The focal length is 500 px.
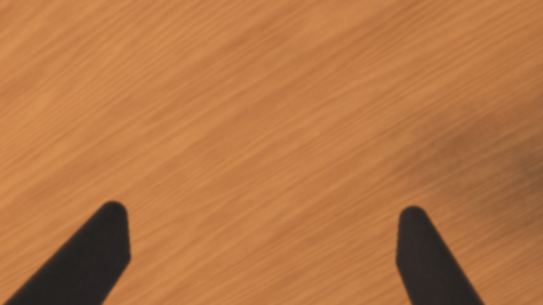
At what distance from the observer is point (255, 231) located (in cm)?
37.5

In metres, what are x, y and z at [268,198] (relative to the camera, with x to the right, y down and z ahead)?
(-0.002, 0.034, 0.367)

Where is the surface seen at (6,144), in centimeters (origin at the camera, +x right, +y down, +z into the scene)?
(-18.8, -0.6, 36.4)

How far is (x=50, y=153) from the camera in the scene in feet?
1.20

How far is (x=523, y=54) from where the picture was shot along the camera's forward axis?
13.01 inches

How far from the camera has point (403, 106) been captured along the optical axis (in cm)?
34.4

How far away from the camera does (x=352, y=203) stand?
36.5cm

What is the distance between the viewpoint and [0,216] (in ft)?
1.25

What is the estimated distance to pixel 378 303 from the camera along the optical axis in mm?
387

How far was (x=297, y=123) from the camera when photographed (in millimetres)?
351

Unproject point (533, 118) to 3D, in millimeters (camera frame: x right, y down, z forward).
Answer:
(185, -24, 342)

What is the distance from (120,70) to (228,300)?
191mm

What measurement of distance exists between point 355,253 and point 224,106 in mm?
148

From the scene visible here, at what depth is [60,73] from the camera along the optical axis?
0.35 metres
